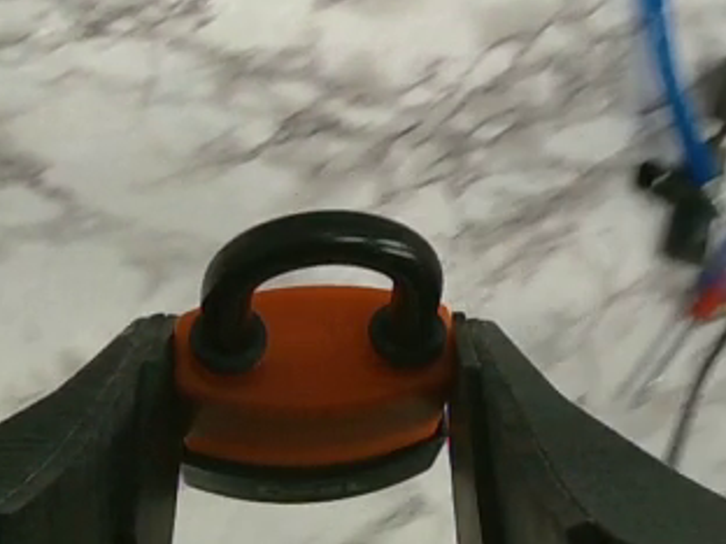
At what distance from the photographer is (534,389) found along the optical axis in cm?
10.9

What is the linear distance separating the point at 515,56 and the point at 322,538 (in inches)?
9.97

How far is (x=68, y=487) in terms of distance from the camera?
87 millimetres

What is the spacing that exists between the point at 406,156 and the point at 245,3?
106mm

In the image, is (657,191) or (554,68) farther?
(657,191)

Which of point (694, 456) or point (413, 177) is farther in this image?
point (694, 456)

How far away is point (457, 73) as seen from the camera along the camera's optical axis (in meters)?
0.436

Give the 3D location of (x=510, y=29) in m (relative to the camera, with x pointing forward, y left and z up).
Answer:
(0.450, -0.074, 0.122)

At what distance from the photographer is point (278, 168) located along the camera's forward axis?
387 mm

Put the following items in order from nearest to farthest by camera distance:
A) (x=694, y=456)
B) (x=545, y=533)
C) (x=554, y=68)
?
(x=545, y=533)
(x=554, y=68)
(x=694, y=456)

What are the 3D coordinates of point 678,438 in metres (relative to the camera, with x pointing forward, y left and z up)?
(0.592, -0.203, -0.106)

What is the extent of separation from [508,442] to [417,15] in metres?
0.348

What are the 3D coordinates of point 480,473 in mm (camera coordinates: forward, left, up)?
(119, -15, -26)

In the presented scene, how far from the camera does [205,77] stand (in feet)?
1.183

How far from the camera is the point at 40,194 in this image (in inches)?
13.04

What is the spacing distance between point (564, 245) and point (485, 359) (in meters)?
0.388

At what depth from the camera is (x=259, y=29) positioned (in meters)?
0.371

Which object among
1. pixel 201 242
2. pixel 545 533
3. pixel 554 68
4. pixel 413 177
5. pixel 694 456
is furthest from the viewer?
pixel 694 456

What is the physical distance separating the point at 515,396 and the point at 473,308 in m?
0.363

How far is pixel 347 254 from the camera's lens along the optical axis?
11.5cm

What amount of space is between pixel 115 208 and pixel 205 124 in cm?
5.0

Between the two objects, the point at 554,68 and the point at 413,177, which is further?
the point at 554,68

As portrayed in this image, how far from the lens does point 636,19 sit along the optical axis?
50.4 centimetres
